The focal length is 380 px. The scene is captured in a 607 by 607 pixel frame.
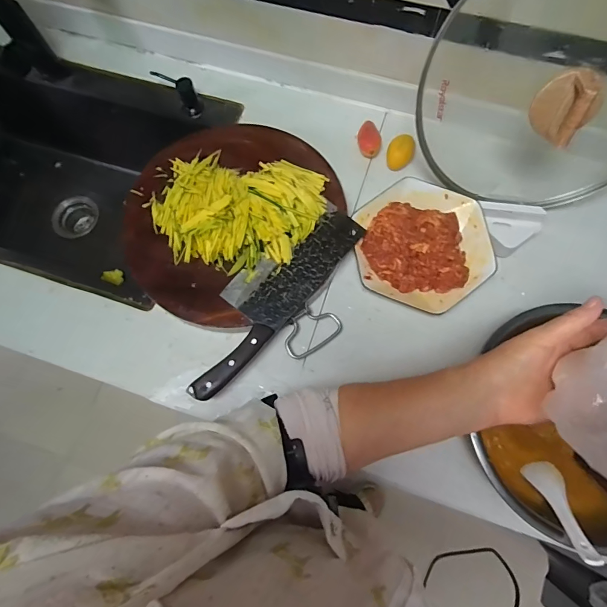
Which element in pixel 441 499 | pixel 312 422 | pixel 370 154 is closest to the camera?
pixel 312 422

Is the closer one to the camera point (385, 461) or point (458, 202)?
point (385, 461)

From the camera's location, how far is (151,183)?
0.583 meters

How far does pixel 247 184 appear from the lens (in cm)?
53.2

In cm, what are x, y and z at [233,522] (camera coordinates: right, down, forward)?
(-4.0, 12.7, 22.3)

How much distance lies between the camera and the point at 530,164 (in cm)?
61.8

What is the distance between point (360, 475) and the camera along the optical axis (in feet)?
3.869

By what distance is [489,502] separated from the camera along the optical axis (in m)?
0.462

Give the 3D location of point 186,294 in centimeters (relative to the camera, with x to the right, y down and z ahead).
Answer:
(-16.2, -1.3, 53.2)

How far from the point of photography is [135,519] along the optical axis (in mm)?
203

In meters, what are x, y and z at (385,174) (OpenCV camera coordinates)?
(0.135, -0.214, 0.635)

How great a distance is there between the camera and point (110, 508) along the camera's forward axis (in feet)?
0.670

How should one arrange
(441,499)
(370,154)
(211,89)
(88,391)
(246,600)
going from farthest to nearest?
(88,391) → (211,89) → (370,154) → (441,499) → (246,600)

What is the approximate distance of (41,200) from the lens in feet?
3.409

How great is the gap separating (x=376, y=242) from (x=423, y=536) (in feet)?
3.285

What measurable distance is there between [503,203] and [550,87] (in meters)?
0.179

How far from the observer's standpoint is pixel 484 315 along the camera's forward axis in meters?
0.554

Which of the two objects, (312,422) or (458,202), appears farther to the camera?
(458,202)

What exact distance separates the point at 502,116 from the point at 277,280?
441mm

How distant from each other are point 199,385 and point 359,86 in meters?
0.554

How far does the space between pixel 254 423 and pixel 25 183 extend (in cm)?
97.2

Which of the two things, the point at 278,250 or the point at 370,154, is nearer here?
the point at 278,250

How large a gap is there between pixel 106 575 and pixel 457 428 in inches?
10.85
